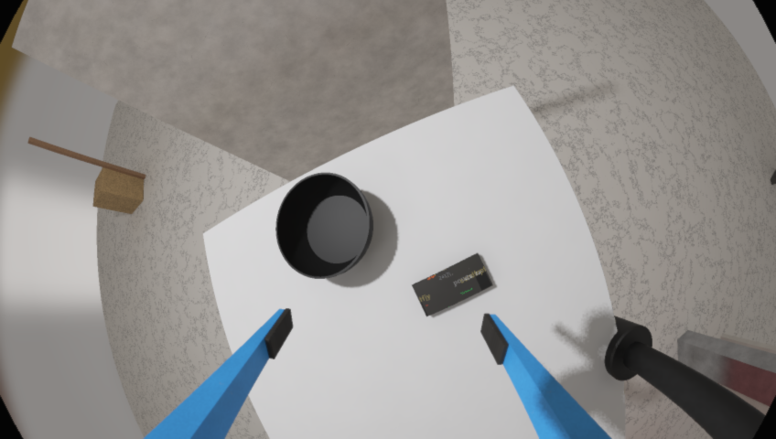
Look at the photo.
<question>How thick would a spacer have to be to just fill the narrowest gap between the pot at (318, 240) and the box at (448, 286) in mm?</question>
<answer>~72 mm</answer>
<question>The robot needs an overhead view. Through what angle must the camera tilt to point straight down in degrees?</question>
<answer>~16°</answer>
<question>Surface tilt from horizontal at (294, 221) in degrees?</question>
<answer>~71°</answer>
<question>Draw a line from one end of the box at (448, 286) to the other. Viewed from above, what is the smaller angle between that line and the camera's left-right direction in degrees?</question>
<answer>~25°</answer>
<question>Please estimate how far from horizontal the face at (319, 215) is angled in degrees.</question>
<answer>~0°</answer>
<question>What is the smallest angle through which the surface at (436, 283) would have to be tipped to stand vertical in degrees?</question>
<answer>~90°</answer>
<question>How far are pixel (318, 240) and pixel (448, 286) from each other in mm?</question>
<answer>~202 mm</answer>
